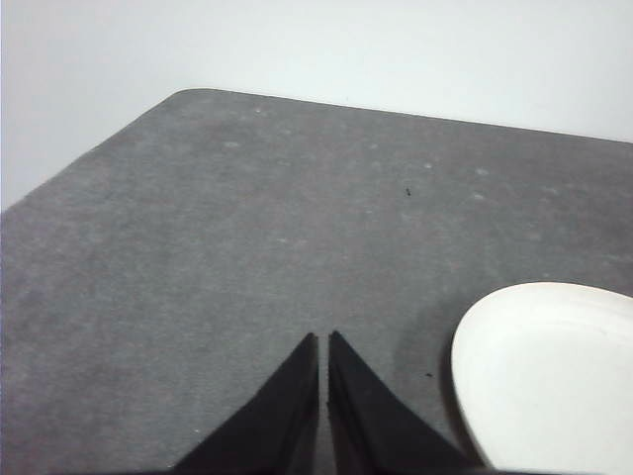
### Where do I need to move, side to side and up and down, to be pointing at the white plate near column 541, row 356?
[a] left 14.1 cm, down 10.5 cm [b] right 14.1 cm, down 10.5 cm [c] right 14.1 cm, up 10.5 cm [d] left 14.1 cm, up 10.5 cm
[b] right 14.1 cm, down 10.5 cm

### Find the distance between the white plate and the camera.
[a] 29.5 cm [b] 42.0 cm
[a] 29.5 cm

